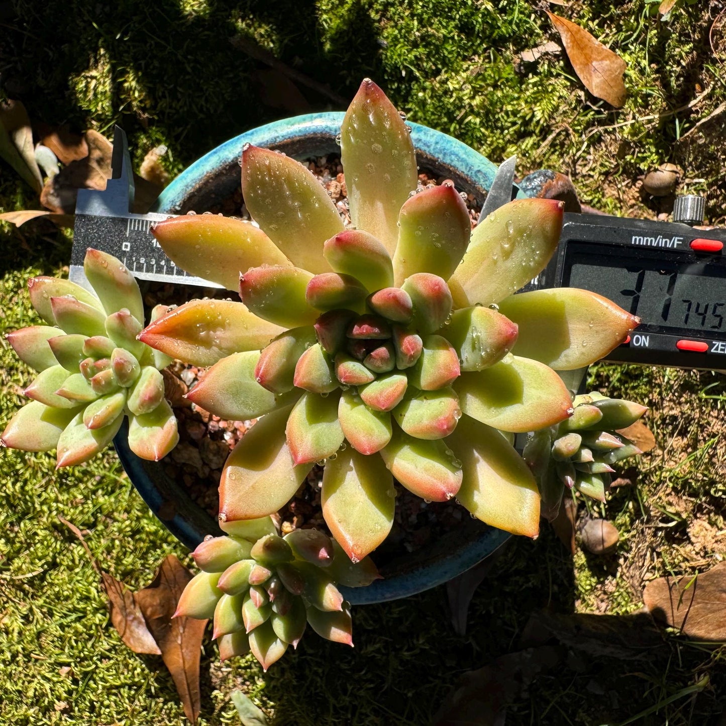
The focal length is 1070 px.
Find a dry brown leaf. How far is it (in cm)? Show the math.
Pixel: (175, 631)
Edge pixels: (162, 563), (195, 722)
Size in the image = √((195 - 162)² + (722 - 563)²) = 162 px
True size ≈ 4.5 cm
Distance from the camera = focal length × true size / size in the image = 1070 × 4.5 / 162 = 29.7 cm
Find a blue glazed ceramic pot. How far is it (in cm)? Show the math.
Pixel: (213, 192)
Edge pixels: (296, 119), (350, 602)
Size in the image = √((350 - 296)² + (602 - 119)²) = 486 px
True size ≈ 11.3 cm
Distance from the camera = focal length × true size / size in the image = 1070 × 11.3 / 486 = 24.9 cm
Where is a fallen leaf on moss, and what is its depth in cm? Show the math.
Pixel: (592, 62)
Edge pixels: (548, 11), (623, 102)
Size in the image = √((623 - 548)² + (102 - 11)²) = 118 px
True size ≈ 3.4 cm
Distance from the camera = focal length × true size / size in the image = 1070 × 3.4 / 118 = 30.8 cm
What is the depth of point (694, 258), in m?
0.24
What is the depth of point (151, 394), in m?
0.22
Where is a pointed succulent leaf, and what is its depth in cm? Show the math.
Pixel: (377, 163)
Edge pixels: (368, 78), (391, 254)
Size in the image = √((391 - 368)² + (254 - 78)²) = 177 px
True size ≈ 3.2 cm
Distance from the camera = focal length × true size / size in the image = 1070 × 3.2 / 177 = 19.3 cm
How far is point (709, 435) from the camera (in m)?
0.31
